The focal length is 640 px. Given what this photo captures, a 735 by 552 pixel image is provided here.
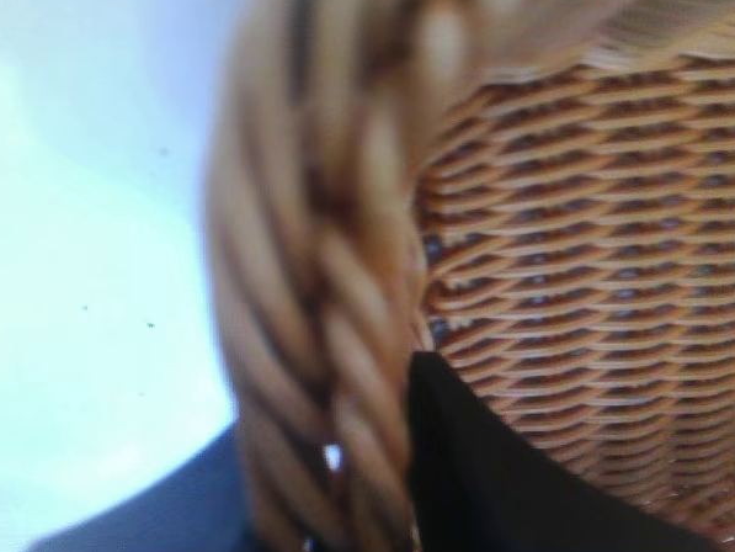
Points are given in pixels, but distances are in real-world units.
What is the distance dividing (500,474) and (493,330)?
71mm

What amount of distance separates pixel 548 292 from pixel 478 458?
71 mm

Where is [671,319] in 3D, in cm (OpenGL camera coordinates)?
(7.3, -1.0, -15.2)

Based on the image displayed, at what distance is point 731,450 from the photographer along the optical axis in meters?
0.177

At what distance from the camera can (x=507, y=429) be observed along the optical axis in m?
0.088

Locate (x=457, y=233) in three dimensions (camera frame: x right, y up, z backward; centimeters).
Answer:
(1.9, 0.9, -13.4)

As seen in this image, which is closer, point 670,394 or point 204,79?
point 204,79

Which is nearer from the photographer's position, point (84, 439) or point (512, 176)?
point (512, 176)

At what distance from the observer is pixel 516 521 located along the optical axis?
0.063 m

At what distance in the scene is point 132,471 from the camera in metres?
0.163

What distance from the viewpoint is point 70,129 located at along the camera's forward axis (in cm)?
13.1

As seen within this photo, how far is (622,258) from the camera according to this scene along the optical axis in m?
0.144

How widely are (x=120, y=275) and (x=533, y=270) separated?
0.093 m

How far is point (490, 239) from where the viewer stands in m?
0.136

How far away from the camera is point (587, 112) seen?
129 mm

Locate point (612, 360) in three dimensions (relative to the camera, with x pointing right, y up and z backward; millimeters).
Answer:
(59, -20, -153)

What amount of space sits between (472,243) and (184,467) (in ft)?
0.258

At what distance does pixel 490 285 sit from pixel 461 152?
31 millimetres

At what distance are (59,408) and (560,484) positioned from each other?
124 mm

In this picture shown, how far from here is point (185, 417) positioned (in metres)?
0.160

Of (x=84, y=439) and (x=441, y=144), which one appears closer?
(x=441, y=144)
